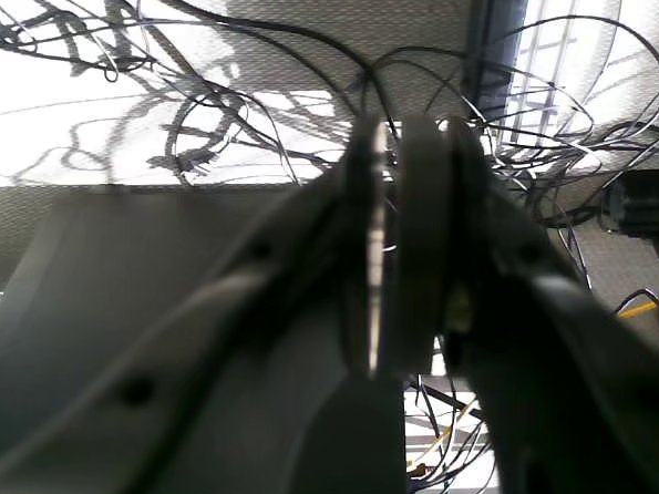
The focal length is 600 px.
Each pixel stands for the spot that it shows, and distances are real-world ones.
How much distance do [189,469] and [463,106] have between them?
720 millimetres

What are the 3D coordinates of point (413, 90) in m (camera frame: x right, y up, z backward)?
(0.105, 0.194, -0.723)

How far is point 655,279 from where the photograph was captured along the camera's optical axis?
36.62 inches

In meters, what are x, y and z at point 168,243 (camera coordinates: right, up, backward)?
(-0.205, 0.007, -0.816)

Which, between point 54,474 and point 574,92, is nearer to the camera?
point 54,474

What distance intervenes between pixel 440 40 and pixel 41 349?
55.9 cm

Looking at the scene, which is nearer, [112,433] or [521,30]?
[112,433]

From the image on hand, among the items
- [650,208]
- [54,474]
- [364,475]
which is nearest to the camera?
[54,474]

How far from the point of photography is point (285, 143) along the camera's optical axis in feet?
2.63

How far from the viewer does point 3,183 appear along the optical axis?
92.3 centimetres

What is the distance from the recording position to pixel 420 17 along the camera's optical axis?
2.125 feet

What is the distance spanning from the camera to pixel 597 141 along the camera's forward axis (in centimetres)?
78.1

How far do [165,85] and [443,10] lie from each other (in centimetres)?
35.3

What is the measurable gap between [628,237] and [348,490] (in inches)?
22.41

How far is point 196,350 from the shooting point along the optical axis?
0.231 ft

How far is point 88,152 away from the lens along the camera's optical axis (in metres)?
0.86

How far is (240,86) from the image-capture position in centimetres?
74.4

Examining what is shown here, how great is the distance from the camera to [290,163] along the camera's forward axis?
2.722 ft

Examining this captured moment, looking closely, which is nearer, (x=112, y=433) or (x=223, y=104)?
(x=112, y=433)

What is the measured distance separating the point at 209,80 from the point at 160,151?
150mm

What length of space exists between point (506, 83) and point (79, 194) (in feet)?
2.04

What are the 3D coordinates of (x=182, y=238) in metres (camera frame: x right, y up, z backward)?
(-0.190, 0.013, -0.821)

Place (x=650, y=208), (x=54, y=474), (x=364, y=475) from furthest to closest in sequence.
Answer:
(x=650, y=208) > (x=364, y=475) > (x=54, y=474)
